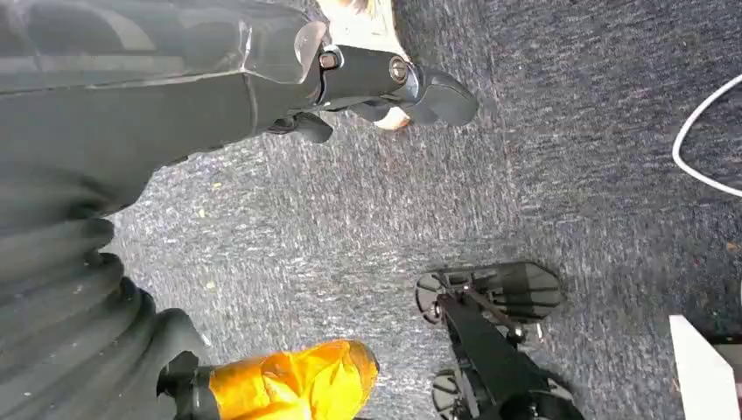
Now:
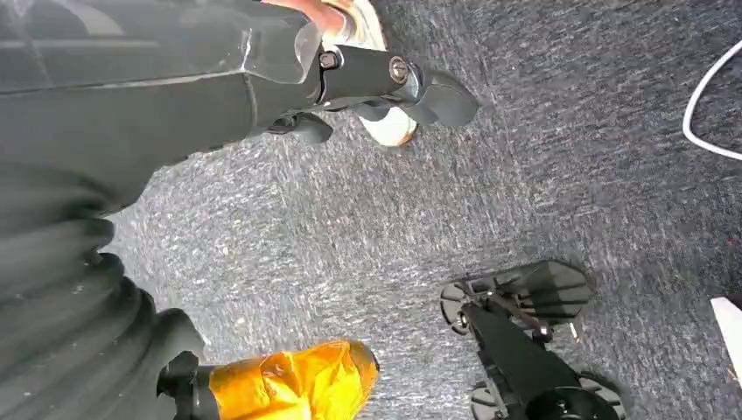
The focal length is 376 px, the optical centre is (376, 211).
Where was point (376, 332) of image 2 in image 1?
[348, 311]
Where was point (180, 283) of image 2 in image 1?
[150, 241]
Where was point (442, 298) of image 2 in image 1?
[418, 286]
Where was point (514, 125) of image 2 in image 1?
[512, 125]
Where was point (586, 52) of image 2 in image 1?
[593, 63]
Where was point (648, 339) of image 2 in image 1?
[607, 345]
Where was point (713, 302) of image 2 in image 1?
[671, 318]
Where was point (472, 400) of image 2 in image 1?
[433, 386]
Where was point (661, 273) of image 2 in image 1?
[628, 286]
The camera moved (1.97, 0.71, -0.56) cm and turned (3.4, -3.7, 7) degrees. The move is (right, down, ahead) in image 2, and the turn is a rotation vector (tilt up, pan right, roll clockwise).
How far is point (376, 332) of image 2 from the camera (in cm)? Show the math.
Match in image 1: (348, 311)
Lens distortion: small
Without the rotation = (348, 311) rotated by (-3.4, 3.7, -7) degrees = (386, 336)
Parallax in x = 386 - 376 = 10 px
Pixels from centre = 386 - 376 = 10 px
Depth = (focal length * move right - pixels from centre * move ahead) / parallax = (376 * 1.97 - 10 * (-0.56)) / 10 = (740.72 - (-5.6)) / 10 = 746.32 / 10 = 74.6 cm
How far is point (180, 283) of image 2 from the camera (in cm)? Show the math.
Match in image 1: (150, 241)
Lens distortion: small
Without the rotation = (150, 241) rotated by (-3.4, 3.7, -7) degrees = (187, 287)
Parallax in x = 187 - 180 = 7 px, too small to triangulate
Depth by eye: about 103.5 cm
